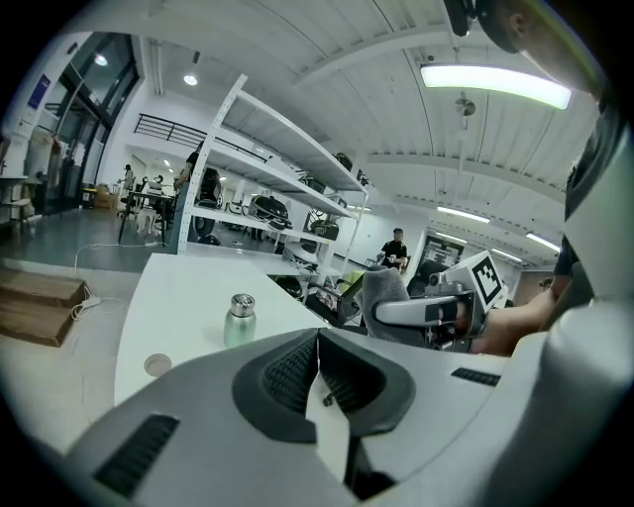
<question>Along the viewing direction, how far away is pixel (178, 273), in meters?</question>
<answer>Pixel (178, 273) sits about 0.514 meters away.</answer>
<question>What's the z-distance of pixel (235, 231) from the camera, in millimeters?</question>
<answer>Close to 5097 millimeters.</answer>
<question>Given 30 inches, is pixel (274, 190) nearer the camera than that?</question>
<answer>No.</answer>
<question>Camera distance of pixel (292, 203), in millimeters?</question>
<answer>Depth: 4810 millimeters.</answer>
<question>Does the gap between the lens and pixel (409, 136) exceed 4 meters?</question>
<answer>No.</answer>
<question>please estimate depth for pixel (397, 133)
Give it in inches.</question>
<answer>68.3 inches or so.</answer>
